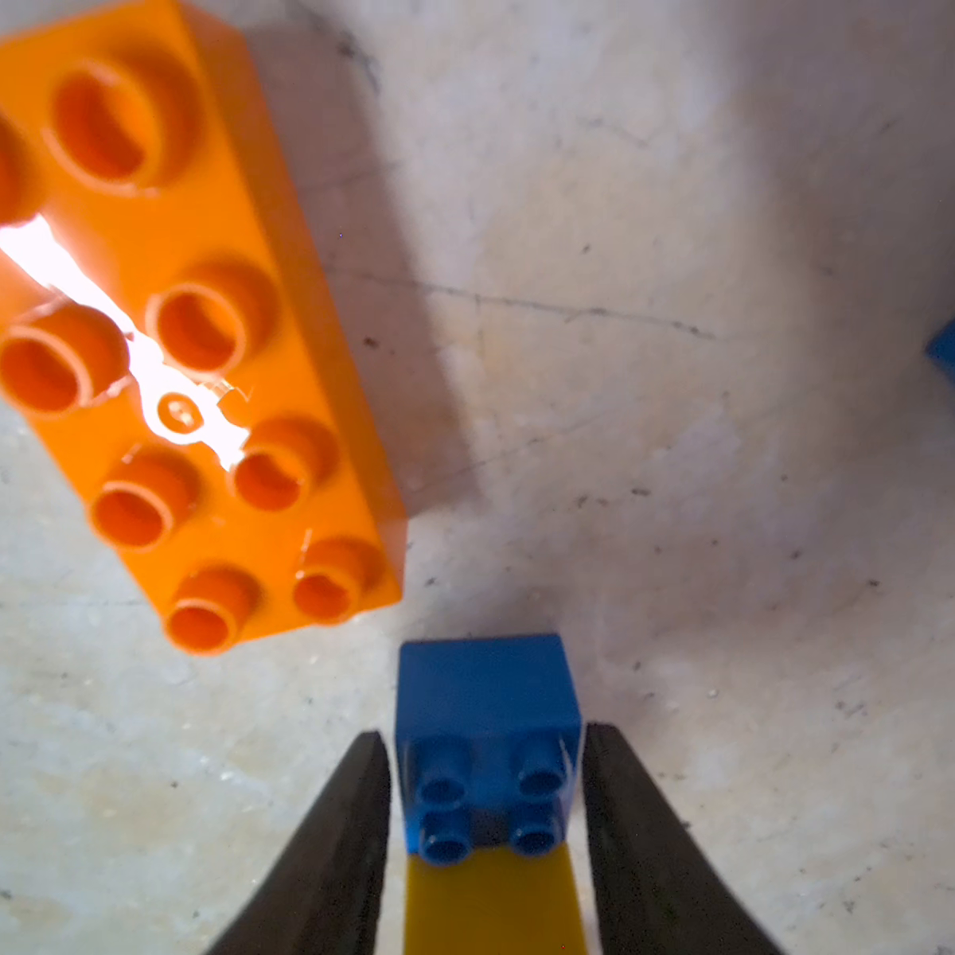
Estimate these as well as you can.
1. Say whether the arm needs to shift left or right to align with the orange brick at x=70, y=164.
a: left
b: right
a
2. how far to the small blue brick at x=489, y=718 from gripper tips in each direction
1 millimeter to the right / 15 millimeters up / 1 millimeter back.
